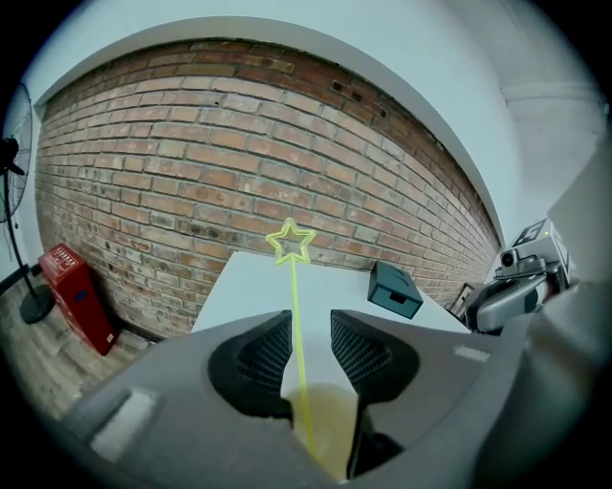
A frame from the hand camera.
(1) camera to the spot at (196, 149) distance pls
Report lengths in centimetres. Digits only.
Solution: 32.0
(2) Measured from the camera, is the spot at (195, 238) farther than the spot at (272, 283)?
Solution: Yes.
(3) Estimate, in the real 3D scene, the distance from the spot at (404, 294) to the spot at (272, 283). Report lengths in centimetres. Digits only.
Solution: 36.0
